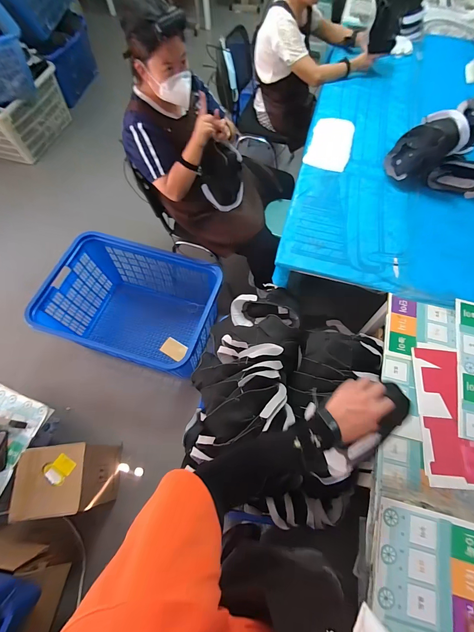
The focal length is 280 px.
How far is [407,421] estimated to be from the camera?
2.525 ft

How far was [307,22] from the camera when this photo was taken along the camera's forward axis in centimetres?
168.2

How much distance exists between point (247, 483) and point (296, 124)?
7.042 ft

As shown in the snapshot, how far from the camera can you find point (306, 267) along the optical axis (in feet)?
3.414

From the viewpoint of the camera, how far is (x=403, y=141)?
1127mm

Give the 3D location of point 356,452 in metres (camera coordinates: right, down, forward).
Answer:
(0.285, 0.328, 0.636)

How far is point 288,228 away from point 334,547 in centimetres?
138.4

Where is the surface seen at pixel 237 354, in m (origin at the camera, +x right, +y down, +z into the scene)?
(0.005, 0.150, 1.046)

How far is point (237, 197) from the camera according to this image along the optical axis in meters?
1.390

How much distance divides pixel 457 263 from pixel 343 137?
2.616ft

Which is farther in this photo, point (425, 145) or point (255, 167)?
point (255, 167)

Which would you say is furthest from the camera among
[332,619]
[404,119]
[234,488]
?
[404,119]

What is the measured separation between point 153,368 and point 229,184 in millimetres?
1055

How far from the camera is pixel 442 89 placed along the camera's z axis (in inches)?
61.63

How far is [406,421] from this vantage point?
770 mm

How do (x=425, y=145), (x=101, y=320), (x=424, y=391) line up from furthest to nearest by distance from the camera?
(x=101, y=320) → (x=425, y=145) → (x=424, y=391)

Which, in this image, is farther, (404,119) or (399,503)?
(404,119)

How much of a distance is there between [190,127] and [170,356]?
3.717 feet

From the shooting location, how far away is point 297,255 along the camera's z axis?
3.468 ft

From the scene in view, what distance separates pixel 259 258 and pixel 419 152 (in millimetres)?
802

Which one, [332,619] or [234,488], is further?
[234,488]

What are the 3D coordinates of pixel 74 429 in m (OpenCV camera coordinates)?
(-0.895, 0.644, 1.606)

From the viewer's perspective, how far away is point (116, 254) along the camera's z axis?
1.712 metres
